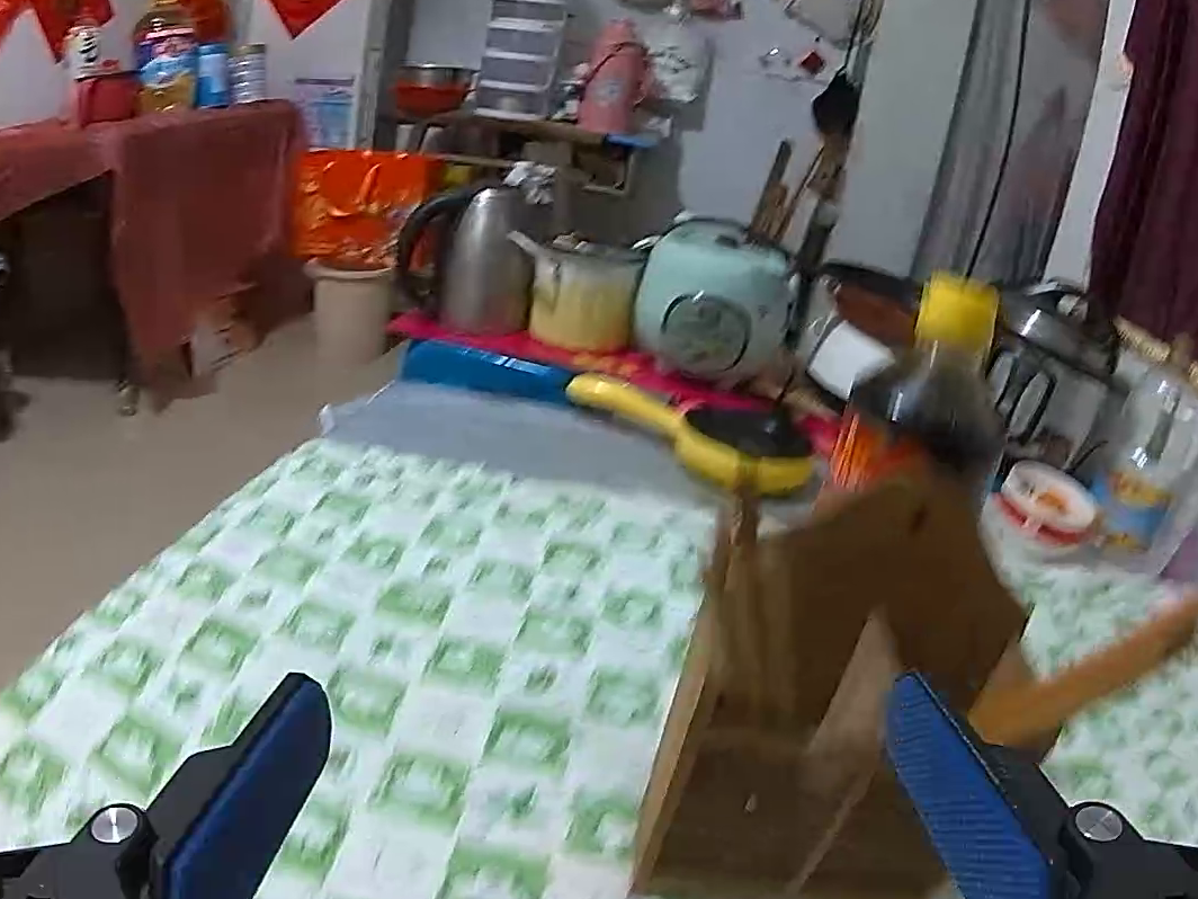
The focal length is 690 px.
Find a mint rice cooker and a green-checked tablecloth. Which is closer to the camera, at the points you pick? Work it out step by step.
Mint rice cooker: at (715, 314), depth ≈ 88.8 cm
Green-checked tablecloth: at (439, 620), depth ≈ 41.9 cm
Depths: 41.9 < 88.8
Closer to the camera: green-checked tablecloth
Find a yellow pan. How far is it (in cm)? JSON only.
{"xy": [721, 433], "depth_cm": 71.7}
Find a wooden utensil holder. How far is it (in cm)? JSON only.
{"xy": [788, 710], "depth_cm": 22.4}
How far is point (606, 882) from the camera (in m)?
0.27
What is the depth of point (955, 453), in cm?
25.4
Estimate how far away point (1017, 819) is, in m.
0.07
